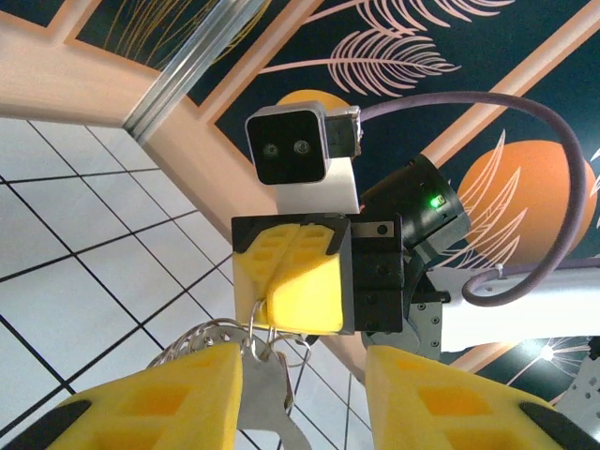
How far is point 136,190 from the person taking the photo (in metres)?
0.548

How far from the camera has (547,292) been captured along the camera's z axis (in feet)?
0.941

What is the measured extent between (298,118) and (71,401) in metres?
0.164

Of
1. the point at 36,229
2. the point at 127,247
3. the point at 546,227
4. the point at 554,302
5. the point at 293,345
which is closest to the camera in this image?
the point at 554,302

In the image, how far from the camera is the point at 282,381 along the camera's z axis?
0.464ft

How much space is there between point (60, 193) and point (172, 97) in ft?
1.146

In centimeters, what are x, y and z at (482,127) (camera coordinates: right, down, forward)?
(31.6, -17.0, 63.1)

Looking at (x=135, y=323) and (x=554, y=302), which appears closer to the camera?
(x=554, y=302)

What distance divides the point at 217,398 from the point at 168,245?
47.6cm

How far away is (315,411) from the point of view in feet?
1.649

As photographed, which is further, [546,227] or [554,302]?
[546,227]

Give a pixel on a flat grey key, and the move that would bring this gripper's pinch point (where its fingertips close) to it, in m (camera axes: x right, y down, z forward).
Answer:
(267,398), offset (-0.013, 0.031, 0.046)

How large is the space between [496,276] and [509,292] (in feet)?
0.145

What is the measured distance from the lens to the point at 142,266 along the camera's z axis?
44.2 cm

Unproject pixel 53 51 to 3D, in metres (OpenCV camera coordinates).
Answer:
(-0.303, -0.218, 0.455)

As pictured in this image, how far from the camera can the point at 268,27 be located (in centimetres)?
66.0

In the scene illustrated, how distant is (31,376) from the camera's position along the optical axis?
26.9 centimetres

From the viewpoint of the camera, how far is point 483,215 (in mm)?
660
